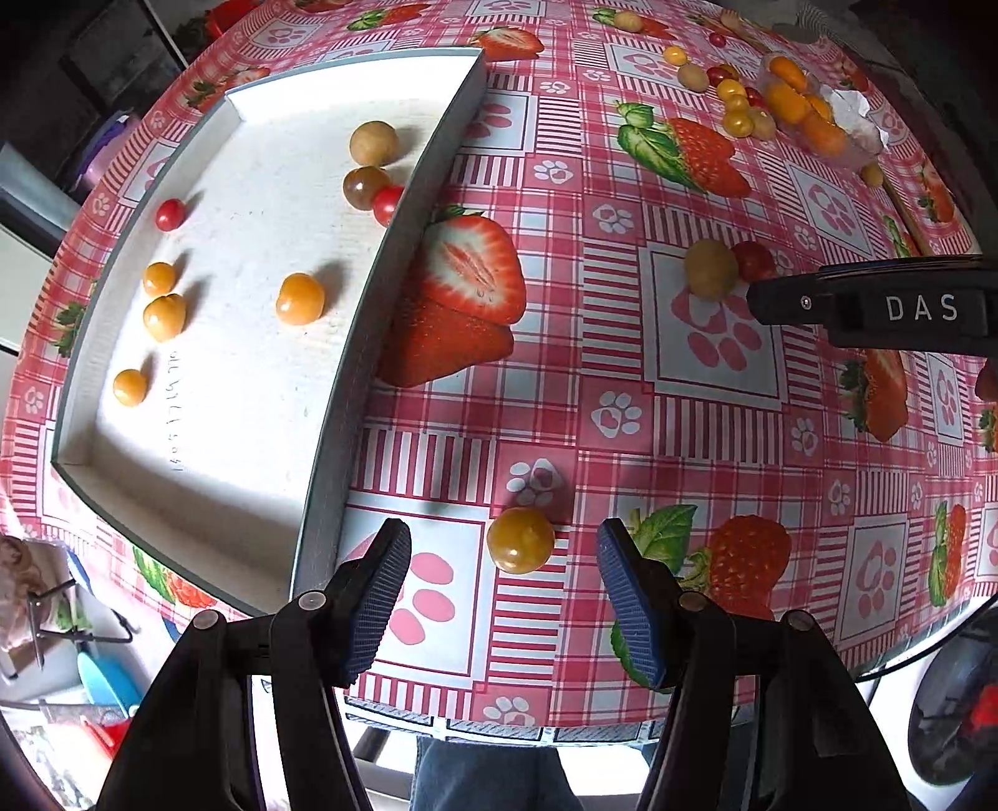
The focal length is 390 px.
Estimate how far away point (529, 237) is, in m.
0.154
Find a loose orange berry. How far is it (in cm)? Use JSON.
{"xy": [519, 540], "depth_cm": 11.8}
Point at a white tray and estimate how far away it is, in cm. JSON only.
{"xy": [350, 400], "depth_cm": 12.1}
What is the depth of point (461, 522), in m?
0.135
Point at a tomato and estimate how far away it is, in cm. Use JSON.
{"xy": [753, 261], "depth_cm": 13.5}
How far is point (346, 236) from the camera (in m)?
0.151
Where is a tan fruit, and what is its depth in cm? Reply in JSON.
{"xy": [710, 269], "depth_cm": 13.1}
